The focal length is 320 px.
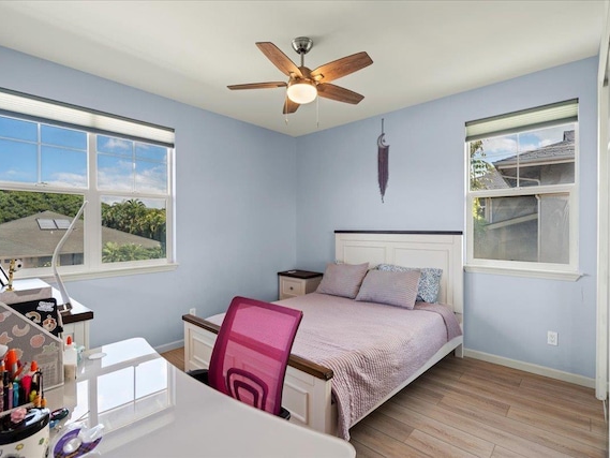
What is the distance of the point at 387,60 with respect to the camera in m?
2.64

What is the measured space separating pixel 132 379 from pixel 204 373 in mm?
388

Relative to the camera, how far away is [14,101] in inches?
102

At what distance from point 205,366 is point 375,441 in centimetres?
133

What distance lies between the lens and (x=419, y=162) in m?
3.62

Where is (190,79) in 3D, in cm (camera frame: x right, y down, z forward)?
(-106, -138, 300)

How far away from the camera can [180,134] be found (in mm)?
3572

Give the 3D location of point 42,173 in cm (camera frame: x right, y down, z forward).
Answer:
(-224, -48, 277)

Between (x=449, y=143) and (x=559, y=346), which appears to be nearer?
(x=559, y=346)

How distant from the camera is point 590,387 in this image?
263 cm

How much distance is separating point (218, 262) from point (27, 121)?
2.19 m

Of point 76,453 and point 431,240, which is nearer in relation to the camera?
point 76,453

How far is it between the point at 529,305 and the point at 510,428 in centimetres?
122

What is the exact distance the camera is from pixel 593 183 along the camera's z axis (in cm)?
262

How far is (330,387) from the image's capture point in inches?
69.2

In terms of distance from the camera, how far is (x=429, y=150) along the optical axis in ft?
11.6

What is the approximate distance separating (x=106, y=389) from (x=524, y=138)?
3.66 metres

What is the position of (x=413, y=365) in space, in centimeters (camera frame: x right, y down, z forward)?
(81, 102, 244)

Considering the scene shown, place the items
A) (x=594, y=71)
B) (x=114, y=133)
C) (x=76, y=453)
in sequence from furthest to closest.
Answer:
(x=114, y=133)
(x=594, y=71)
(x=76, y=453)

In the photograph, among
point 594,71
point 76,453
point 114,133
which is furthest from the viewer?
point 114,133

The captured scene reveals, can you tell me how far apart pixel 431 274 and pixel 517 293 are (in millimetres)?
755

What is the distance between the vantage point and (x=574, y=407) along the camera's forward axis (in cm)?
236

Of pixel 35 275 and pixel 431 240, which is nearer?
pixel 35 275
